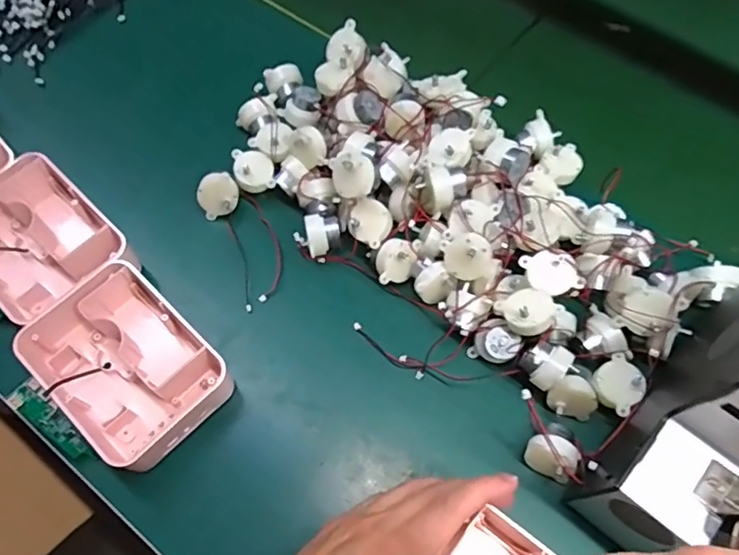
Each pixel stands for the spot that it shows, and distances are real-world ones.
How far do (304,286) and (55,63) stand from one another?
0.35 m

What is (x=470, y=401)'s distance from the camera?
0.39 metres

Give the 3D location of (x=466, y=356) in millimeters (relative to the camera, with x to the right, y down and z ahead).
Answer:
(72, 60, 401)

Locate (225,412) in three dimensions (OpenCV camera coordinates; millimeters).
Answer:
(-109, 102, 384)

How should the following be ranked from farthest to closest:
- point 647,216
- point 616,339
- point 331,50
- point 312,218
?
1. point 647,216
2. point 331,50
3. point 312,218
4. point 616,339

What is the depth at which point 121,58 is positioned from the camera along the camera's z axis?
0.56 m

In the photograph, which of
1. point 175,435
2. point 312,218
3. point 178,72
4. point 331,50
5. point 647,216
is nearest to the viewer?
point 175,435

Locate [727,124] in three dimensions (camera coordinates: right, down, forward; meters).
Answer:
(0.312, -0.129, 0.515)

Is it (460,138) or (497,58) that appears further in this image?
(497,58)

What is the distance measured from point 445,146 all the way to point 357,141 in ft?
0.22

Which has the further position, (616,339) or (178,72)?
(178,72)

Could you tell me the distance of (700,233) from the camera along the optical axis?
50.8 centimetres

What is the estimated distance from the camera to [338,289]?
1.402 feet

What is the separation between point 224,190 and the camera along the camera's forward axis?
0.43 metres

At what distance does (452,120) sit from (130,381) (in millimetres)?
319

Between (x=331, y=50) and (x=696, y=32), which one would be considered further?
(x=696, y=32)

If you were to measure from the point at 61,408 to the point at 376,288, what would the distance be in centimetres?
24.4

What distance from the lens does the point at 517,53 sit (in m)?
0.58

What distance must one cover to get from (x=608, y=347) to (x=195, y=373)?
292 mm

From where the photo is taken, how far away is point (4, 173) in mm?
410

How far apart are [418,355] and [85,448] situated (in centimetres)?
24.8

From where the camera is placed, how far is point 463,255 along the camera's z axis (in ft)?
1.26

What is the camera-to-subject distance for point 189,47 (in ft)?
1.99
